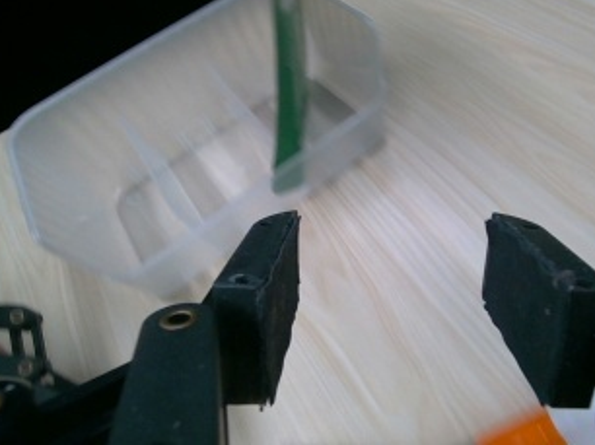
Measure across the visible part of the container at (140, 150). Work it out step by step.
Actual size ≈ 23.6 cm
Opposite edges: (35, 240), (375, 39)
Size in pixels = √((375 − 35)² + (240 − 39)²) = 395 px
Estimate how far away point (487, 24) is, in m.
0.387
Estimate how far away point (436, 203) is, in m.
0.293
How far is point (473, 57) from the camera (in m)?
0.366
